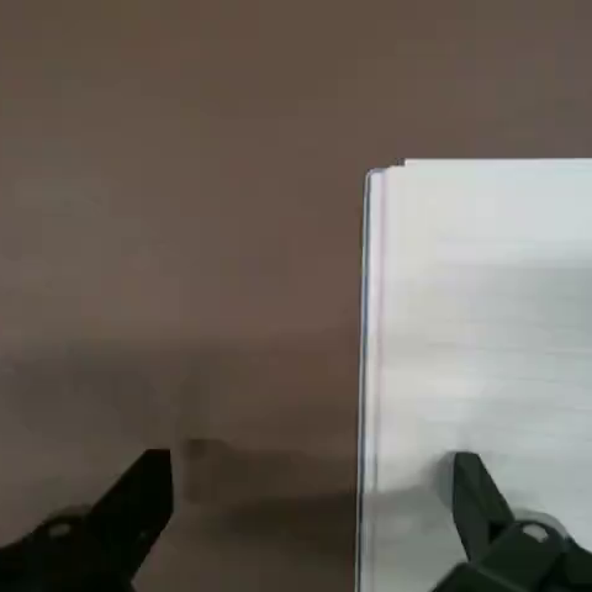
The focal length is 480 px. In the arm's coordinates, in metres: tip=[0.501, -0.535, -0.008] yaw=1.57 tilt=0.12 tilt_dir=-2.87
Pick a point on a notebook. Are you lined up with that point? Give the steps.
Notebook: at (548, 299)
Going straight down, the gripper lands at: (314, 457)
Gap right in the picture ≈ 0.070 m
Gap up in the picture ≈ 0.051 m
Picture right, in the arm's axes = (cos(yaw), sin(yaw)) = (cos(1.57), sin(1.57)) = (0.001, 1.000)
Picture up, in the arm's axes = (-sin(yaw), cos(yaw)) = (-1.000, 0.001)
Move = gap right × picture right + gap up × picture up = 0.070 × (0.001, 1.000) + 0.051 × (-1.000, 0.001) = (-0.051, 0.070) m
Goal = tip + move = (0.501, -0.535) + (-0.051, 0.070) = (0.450, -0.465) m
Distance to move = √((-0.051)² + 0.070²) = 0.087 m
Lined up (within 0.02 m)? 0.087 ≥ 0.02, so no
